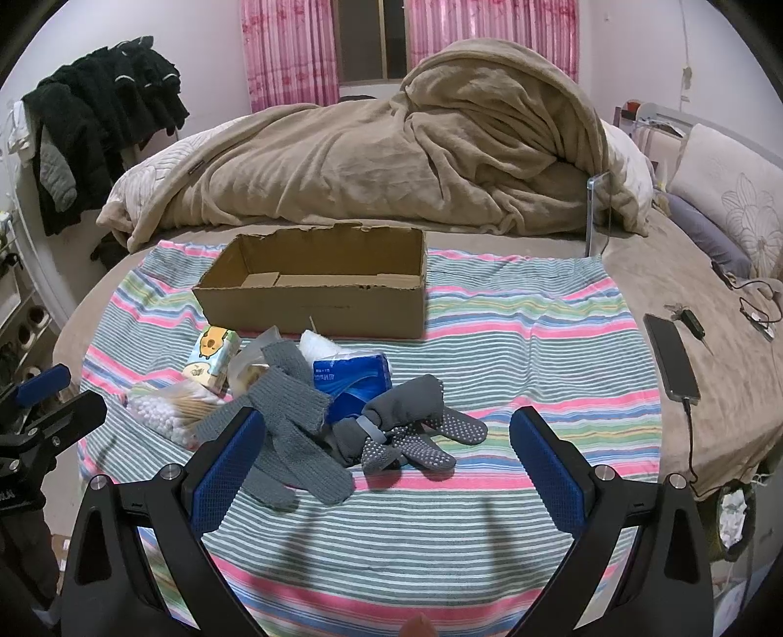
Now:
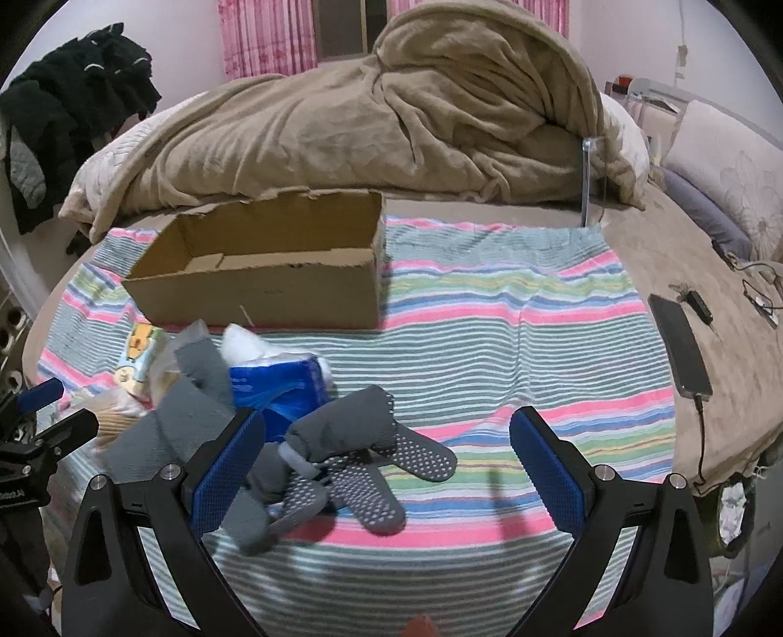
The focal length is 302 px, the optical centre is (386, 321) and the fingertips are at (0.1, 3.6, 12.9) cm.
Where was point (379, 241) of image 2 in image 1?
[424, 270]
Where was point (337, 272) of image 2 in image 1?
[396, 293]
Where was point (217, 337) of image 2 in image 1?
[292, 340]
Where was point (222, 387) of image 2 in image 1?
[305, 377]
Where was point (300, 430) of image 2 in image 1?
[375, 406]
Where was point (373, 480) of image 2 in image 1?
[427, 444]
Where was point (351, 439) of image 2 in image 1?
[414, 411]
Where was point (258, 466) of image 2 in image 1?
[339, 435]
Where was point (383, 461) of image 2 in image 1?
[433, 432]
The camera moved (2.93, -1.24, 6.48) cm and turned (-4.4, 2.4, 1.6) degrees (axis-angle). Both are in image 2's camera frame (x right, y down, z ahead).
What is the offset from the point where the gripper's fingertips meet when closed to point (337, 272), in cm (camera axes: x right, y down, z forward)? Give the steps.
Match in image 1: (396, 293)
Lens distortion: small
Corrected for the turn = (396, 293) rotated by (4.4, -2.4, -1.6) degrees = (382, 269)
Shift in x = 382 - 337 = 45 px
Pixels from centre = 382 - 386 = -4 px
Depth = (focal length × move right - pixels from centre × move ahead) / shift = (302 × 2.93 - (-4) × 6.48) / 45 = (884.86 - (-25.92)) / 45 = 910.78 / 45 = 20.2 cm
Right of the camera = (x - centre x) × depth / focal length = (337 - 386) × 20.2 / 302 = -3.3 cm
Down from the camera = (y - centre y) × depth / focal length = (272 - 321) × 20.2 / 302 = -3.3 cm
Offset = (right, down, depth) - fingertips = (-3.3, -3.3, 20.2) - (0.1, 3.6, 12.9) = (-3.4, -6.9, 7.3) cm
Would the fingertips close on that exact spot? no
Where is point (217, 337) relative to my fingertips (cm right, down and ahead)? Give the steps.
Match in image 1: (292, 340)
Lens distortion: too large to triangulate
Depth by eye ≈ 24.0 cm
Right of the camera ≈ -15.1 cm
Down from the camera ≈ 1.4 cm
Offset = (right, down, depth) - fingertips = (-15.1, 1.4, 24.0) - (0.1, 3.6, 12.9) = (-15.2, -2.2, 11.1) cm
Would the fingertips close on that exact spot? no
